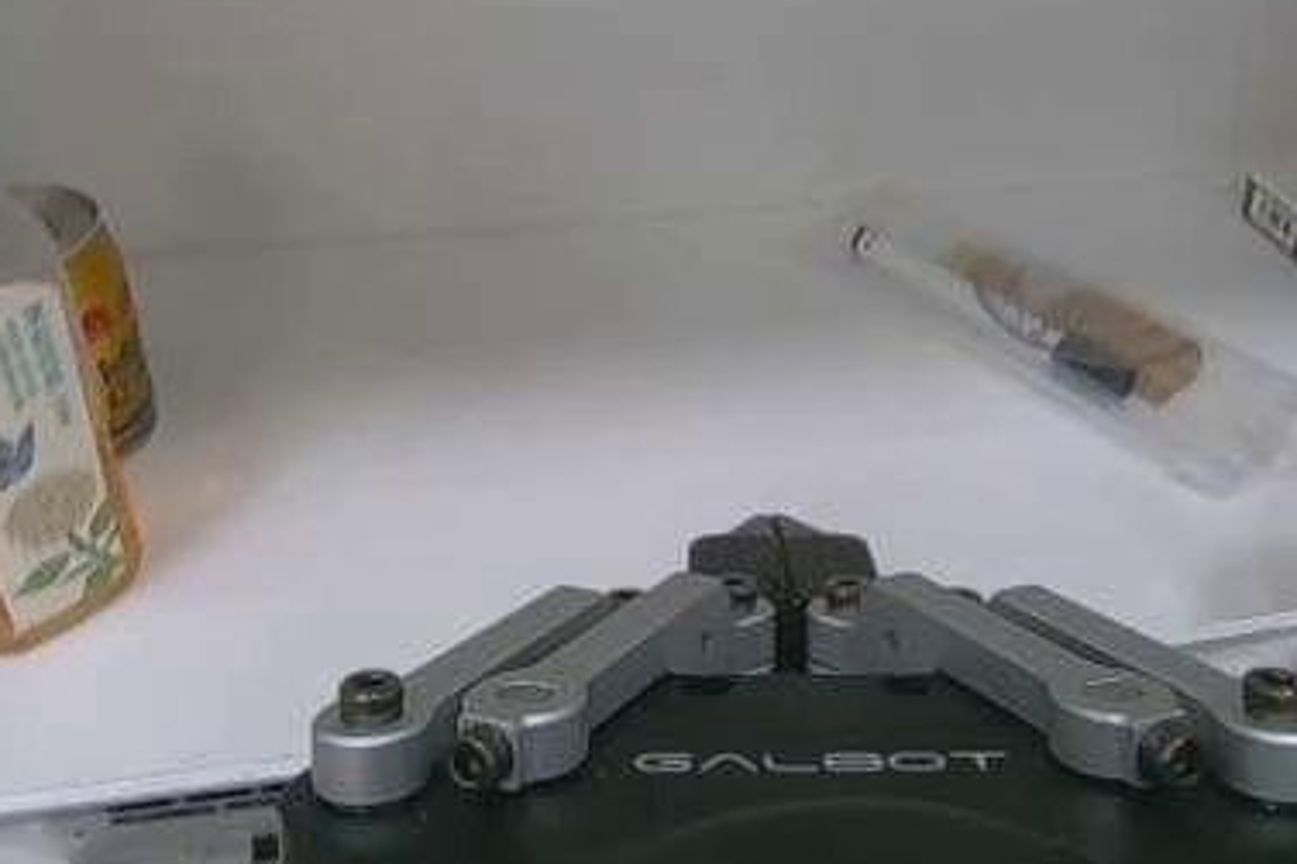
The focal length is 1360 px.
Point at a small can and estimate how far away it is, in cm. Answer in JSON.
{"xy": [77, 211], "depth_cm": 47.2}
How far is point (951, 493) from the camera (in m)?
0.495
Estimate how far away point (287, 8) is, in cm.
56.3
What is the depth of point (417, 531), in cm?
47.1
